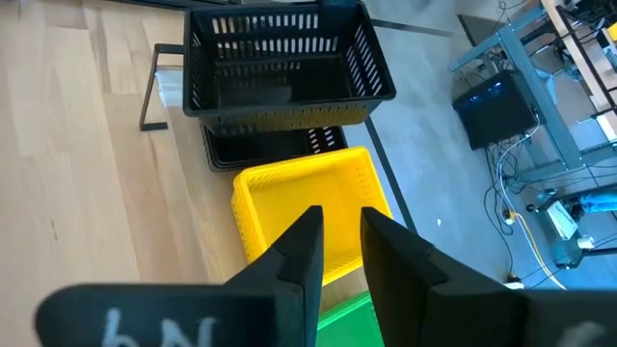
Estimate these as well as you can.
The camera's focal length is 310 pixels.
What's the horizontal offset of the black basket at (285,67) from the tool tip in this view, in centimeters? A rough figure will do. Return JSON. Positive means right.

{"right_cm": -4}

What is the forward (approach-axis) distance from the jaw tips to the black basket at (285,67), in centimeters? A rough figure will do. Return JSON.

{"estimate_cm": 29}

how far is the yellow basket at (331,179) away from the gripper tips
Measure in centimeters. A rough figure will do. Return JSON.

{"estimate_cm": 24}

